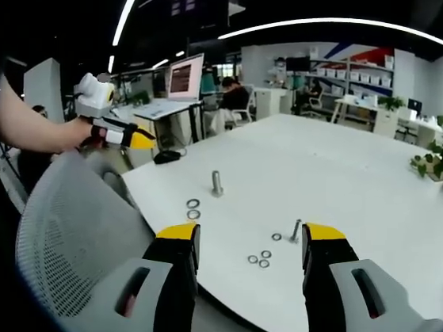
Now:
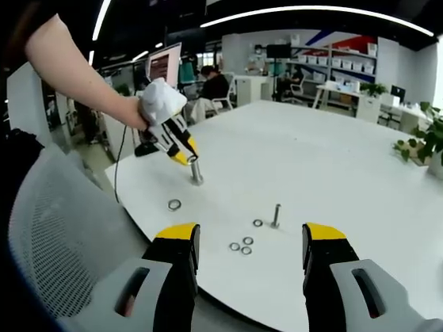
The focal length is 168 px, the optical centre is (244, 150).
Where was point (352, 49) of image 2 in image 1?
[369, 62]
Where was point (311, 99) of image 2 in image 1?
[329, 113]
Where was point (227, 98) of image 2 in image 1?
[246, 110]
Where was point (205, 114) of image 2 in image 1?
[225, 125]
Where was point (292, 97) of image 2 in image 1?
[311, 111]
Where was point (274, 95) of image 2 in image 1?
[293, 108]
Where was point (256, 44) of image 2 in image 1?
[277, 57]
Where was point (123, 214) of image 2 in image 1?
[139, 220]
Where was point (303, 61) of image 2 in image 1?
[322, 74]
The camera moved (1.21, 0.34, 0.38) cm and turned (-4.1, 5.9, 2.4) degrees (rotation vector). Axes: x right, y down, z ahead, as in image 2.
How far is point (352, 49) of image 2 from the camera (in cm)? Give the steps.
Same point in image 1: (369, 62)
Lens distortion: too large to triangulate
Depth ~ 369.3 cm
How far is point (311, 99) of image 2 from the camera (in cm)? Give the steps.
Same point in image 1: (329, 113)
Lens distortion: too large to triangulate
Depth ~ 460.5 cm
